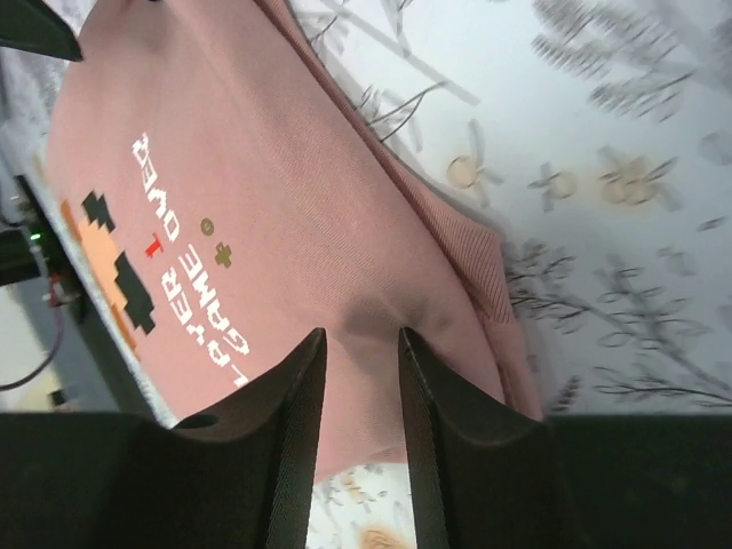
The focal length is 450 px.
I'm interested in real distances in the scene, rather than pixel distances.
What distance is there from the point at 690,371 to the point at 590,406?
2.6 centimetres

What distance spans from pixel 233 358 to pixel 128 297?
8.5cm

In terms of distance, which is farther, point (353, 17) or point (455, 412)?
point (353, 17)

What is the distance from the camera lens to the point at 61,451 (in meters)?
0.03

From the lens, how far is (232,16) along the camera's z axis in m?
0.15

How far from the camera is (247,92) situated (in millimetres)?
148

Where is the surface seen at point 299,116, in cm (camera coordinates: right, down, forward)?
(-2.2, -5.2, 14.4)

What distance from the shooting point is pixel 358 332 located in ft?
0.52

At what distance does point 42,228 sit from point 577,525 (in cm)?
63.0

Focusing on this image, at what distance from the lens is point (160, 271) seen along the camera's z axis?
219mm

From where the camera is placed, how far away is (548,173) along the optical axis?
10.8cm

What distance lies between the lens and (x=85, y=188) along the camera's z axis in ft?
0.80

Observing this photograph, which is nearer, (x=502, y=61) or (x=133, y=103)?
(x=502, y=61)

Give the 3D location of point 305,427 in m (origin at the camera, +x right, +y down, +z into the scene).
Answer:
(-0.014, 0.034, 0.102)

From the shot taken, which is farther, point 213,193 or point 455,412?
point 213,193

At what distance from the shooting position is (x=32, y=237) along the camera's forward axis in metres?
0.51

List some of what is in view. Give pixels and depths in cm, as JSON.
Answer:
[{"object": "cloth", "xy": [229, 195], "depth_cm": 17.9}]

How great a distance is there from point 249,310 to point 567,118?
0.14 metres
